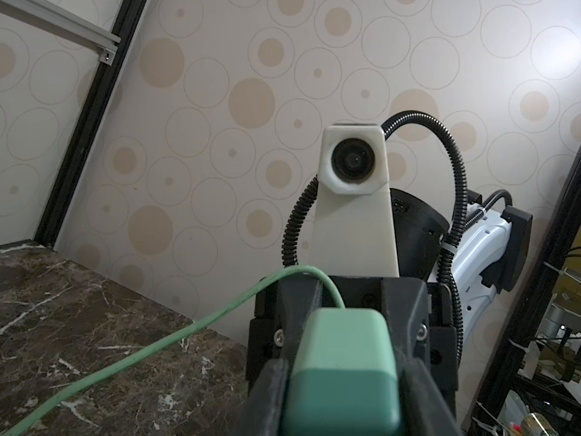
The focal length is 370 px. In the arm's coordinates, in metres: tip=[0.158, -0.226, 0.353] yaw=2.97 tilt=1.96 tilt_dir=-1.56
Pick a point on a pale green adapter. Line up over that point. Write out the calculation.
Pale green adapter: at (343, 425)
Spot straight below the gripper: (337, 381)
Gap right in the image ≈ 0.000 m
Gap up in the image ≈ -0.018 m
Image right, in the arm's axes = (cos(yaw), sin(yaw)) = (cos(2.97), sin(2.97)) = (-0.985, 0.171)
Image up, in the arm's axes = (-sin(yaw), cos(yaw)) = (-0.171, -0.985)
Move = gap right × image right + gap up × image up = 0.000 × (-0.985, 0.171) + (-0.018) × (-0.171, -0.985) = (0.003, 0.018) m
Goal = tip + move = (0.158, -0.226) + (0.003, 0.018) = (0.161, -0.208) m
Length of the move = √(0.003² + 0.018²) = 0.018 m
Lined up to begin with (within 0.02 m)? 0.018 < 0.02, so yes
